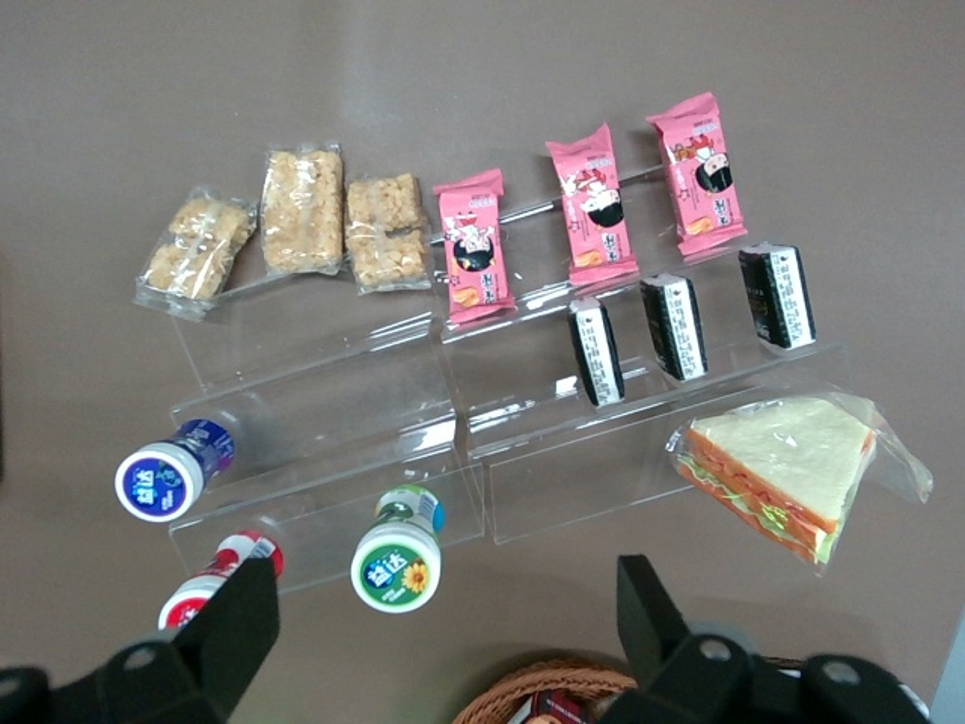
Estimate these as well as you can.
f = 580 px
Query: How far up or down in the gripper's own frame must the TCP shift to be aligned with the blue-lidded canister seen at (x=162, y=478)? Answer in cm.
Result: down: 6.2
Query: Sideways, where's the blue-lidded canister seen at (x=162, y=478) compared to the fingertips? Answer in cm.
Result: left: 22.4
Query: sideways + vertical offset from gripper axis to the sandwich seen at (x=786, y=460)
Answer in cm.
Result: right: 19.7 / down: 3.6
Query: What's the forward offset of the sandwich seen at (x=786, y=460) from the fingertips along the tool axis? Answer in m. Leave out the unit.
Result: 0.210
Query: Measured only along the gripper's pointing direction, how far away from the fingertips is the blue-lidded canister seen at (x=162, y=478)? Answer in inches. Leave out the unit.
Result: 9.8
